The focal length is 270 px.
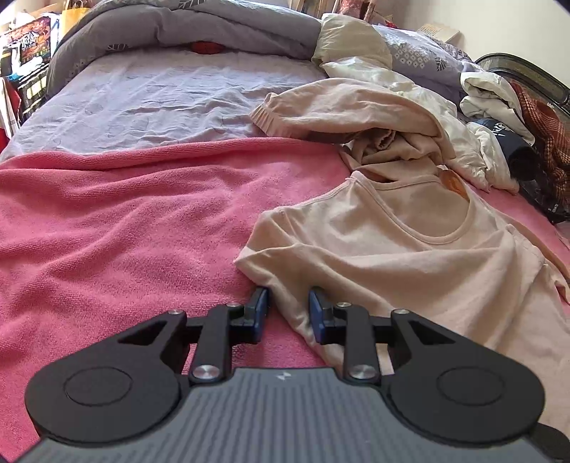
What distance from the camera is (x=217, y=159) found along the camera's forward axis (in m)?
0.233

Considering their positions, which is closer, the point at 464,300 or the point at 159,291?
the point at 159,291

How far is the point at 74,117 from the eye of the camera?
0.810ft

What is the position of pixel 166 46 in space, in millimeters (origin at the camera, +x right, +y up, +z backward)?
(-320, 495, -528)

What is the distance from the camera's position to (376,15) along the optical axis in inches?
59.09

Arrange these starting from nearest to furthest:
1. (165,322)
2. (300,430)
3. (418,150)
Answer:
1. (300,430)
2. (165,322)
3. (418,150)

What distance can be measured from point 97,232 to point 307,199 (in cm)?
16.9

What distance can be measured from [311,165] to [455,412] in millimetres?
251

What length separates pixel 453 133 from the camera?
42.0 centimetres

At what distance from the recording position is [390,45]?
0.712 m

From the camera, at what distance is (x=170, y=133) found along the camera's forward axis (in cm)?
26.0

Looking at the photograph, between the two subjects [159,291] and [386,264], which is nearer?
[159,291]

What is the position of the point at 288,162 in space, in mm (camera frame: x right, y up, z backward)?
(2, 69, -258)

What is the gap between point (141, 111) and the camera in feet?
0.938

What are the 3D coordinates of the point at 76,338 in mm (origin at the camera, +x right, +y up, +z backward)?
(-113, -57, -102)

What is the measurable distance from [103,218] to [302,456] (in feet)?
0.620

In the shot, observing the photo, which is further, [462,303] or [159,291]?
[462,303]

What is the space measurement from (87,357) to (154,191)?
15.4 cm

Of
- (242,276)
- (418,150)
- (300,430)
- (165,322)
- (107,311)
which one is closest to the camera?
(300,430)

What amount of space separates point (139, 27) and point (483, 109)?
38.96 inches

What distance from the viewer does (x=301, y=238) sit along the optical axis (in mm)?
181

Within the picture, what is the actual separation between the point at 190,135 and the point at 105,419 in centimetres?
27.3

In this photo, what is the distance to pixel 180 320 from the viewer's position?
8.7 cm
